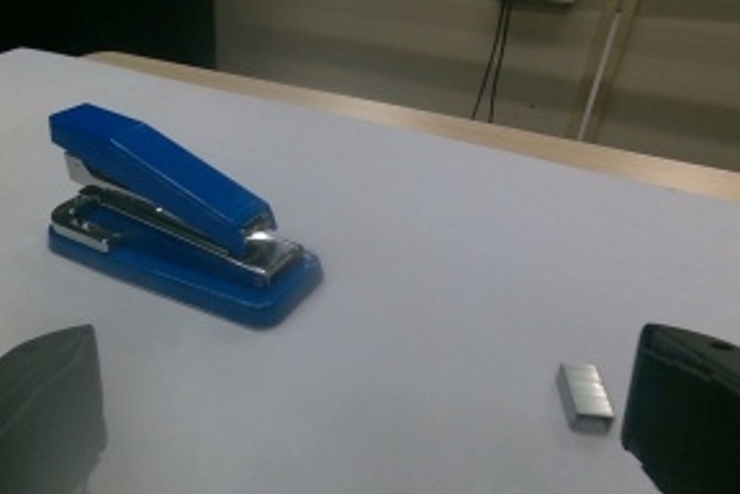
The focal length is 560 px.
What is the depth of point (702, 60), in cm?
115.8
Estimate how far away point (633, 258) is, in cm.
26.3
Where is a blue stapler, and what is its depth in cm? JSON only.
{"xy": [163, 225], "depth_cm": 24.4}
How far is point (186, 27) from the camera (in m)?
1.183
